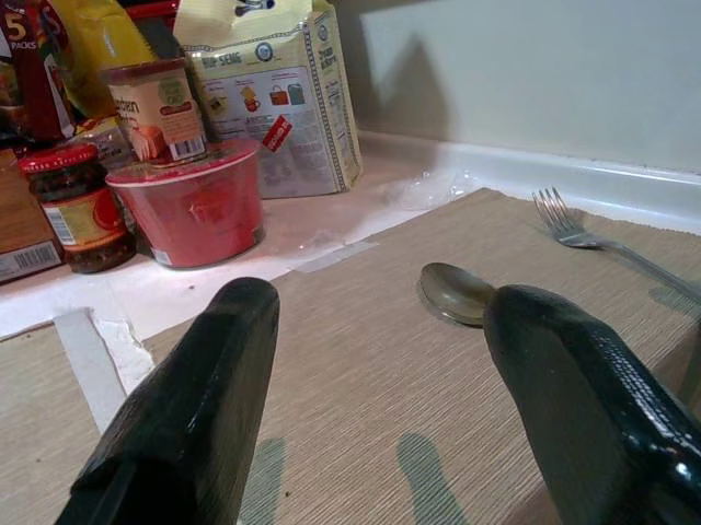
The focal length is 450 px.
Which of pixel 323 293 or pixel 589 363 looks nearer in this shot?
pixel 589 363

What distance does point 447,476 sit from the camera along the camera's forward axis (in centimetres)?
18.1

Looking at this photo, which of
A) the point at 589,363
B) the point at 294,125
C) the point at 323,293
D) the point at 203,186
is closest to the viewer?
the point at 589,363

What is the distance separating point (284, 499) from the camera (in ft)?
0.60

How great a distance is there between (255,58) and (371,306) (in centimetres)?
28.5

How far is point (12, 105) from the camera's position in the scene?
38.1cm

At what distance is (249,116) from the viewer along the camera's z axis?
0.47 metres

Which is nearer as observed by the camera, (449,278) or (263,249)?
(449,278)

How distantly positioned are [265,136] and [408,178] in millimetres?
167

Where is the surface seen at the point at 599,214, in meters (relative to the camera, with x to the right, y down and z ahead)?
(0.201, -0.037, 0.360)

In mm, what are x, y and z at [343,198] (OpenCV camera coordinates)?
(-14, -69, 493)

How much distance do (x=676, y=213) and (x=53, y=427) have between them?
0.43 meters

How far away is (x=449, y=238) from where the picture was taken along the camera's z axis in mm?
365

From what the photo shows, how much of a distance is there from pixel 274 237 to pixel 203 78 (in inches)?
7.36

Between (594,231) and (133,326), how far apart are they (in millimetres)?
357

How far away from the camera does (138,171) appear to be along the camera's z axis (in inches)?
14.70

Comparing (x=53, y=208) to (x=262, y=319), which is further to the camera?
(x=53, y=208)

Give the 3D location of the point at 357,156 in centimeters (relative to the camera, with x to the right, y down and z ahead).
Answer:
(0.2, -12.6, 53.7)

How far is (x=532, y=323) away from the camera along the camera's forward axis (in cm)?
8.2

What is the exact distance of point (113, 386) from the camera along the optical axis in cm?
26.1

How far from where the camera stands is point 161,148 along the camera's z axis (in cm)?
37.0

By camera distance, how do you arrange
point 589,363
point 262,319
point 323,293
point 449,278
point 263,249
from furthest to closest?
point 263,249 > point 323,293 > point 449,278 > point 262,319 > point 589,363

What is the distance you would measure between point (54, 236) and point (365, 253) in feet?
1.02
